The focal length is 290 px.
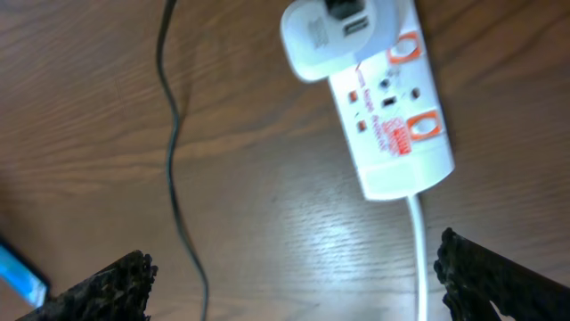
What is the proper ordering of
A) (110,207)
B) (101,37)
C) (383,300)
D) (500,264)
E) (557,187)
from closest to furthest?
(500,264), (557,187), (383,300), (101,37), (110,207)

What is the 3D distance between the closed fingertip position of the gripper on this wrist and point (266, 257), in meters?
0.22

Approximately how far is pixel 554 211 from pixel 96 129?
1.459ft

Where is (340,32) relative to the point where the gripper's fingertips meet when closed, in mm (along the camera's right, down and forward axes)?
(35, -109, 75)

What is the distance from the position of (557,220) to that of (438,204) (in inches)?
3.04

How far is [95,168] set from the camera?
0.36 metres

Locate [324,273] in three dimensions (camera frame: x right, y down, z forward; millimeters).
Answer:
(42, 113, 287)

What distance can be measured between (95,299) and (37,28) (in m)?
0.39

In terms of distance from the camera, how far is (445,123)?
0.704 ft

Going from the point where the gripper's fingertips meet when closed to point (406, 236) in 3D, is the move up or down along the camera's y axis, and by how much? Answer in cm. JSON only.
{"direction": "down", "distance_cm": 3.2}

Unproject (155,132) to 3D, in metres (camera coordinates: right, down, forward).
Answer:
(-0.138, -0.029, 0.312)

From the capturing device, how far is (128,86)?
308 millimetres

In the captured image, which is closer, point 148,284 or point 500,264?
point 500,264

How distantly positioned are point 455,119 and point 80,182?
432 mm

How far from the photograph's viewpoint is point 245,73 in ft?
0.85

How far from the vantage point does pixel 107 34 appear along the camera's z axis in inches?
11.78

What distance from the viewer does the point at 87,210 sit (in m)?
0.39

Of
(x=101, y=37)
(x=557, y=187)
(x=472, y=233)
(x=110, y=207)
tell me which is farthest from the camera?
(x=110, y=207)

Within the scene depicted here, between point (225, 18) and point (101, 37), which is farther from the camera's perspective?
point (101, 37)

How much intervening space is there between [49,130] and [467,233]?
19.01 inches

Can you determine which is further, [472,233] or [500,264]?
[472,233]

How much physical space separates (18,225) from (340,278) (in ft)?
1.69

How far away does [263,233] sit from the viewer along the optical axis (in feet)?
0.98

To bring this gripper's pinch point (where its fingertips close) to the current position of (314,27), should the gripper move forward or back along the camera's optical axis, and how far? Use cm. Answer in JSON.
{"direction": "forward", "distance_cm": 7.9}

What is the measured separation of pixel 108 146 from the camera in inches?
13.49

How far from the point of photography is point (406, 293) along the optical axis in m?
0.26

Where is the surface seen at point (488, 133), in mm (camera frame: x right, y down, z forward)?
(149, -19, 207)
